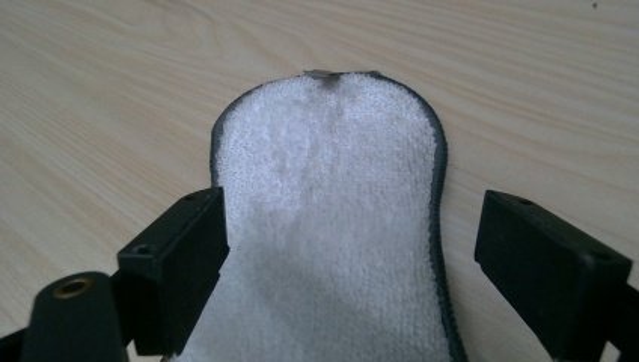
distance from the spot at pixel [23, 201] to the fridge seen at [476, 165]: No fridge in this image
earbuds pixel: Not in the image
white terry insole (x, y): [332, 227]
